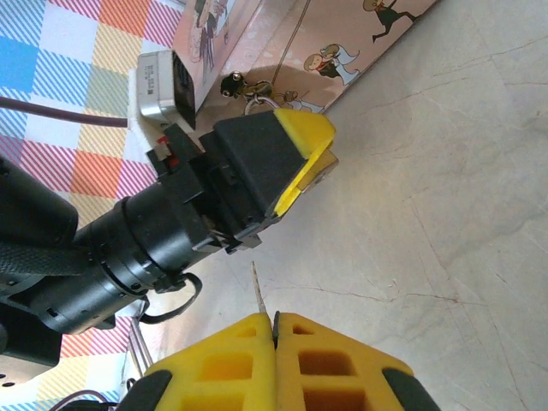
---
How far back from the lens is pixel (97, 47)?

26.8 inches.

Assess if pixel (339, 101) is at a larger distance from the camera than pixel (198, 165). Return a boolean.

True

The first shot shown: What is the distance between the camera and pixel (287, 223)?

11.2 inches.

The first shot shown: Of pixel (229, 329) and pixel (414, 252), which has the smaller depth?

Pixel (229, 329).

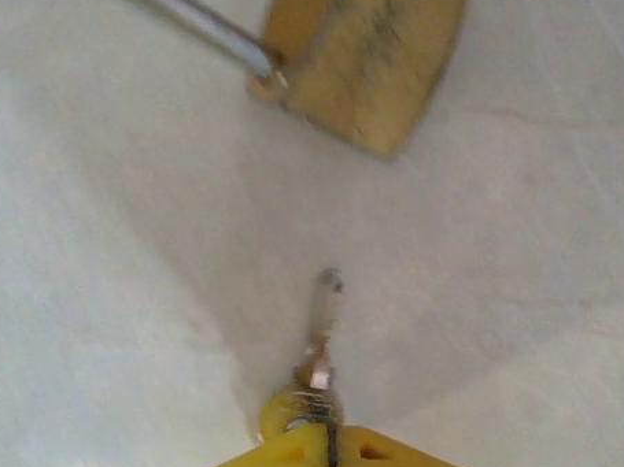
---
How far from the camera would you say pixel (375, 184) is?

3.7 inches.

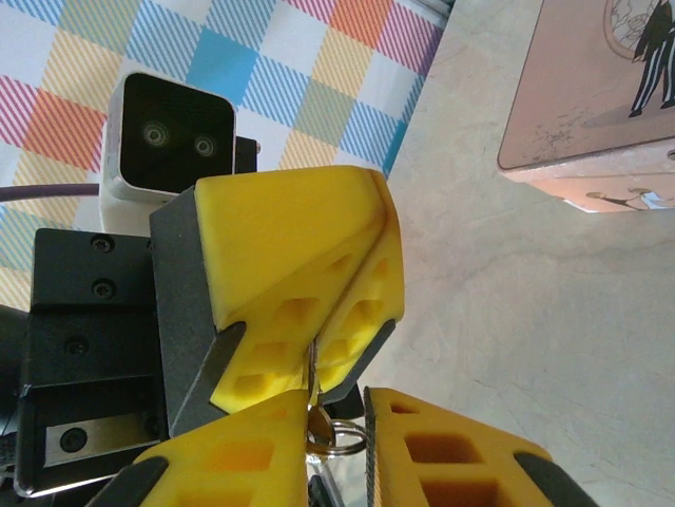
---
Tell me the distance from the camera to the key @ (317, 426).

3.7 inches.

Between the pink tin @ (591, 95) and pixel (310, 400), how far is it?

9.5 inches.

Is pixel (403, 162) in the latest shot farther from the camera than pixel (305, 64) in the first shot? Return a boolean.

True

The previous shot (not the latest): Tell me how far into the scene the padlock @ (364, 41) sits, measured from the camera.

2.8 inches.

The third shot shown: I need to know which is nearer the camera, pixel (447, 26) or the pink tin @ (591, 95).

The pink tin @ (591, 95).

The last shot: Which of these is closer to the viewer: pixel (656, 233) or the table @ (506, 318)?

Pixel (656, 233).

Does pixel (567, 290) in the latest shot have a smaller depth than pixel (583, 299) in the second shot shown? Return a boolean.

False

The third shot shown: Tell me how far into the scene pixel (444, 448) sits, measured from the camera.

2.9 inches.

